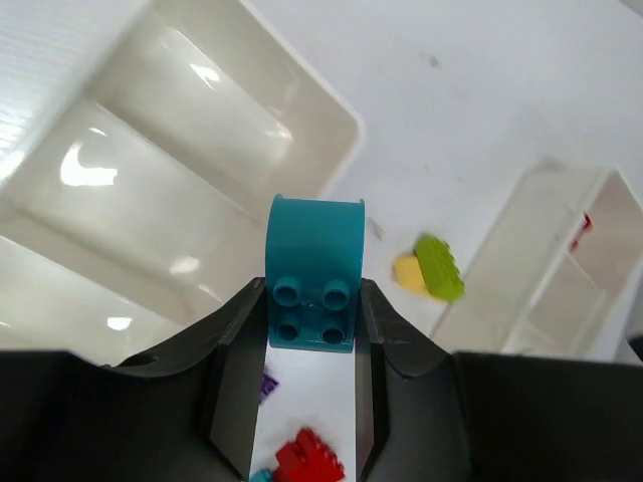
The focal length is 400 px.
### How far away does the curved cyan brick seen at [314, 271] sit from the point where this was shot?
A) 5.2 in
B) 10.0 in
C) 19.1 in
A) 5.2 in

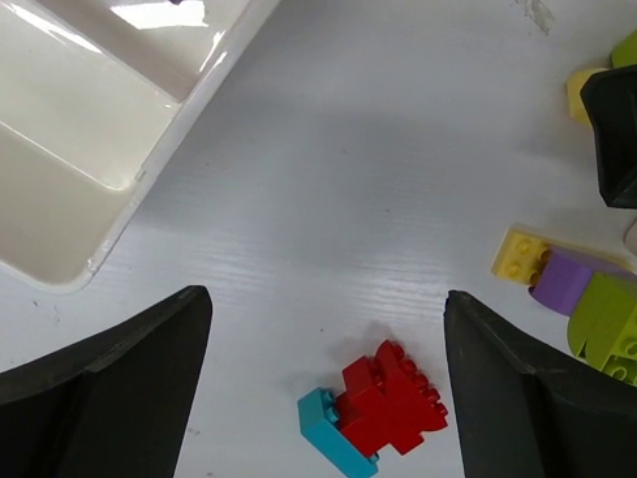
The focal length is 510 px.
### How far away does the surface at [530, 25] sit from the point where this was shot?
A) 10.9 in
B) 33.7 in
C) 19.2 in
A) 10.9 in

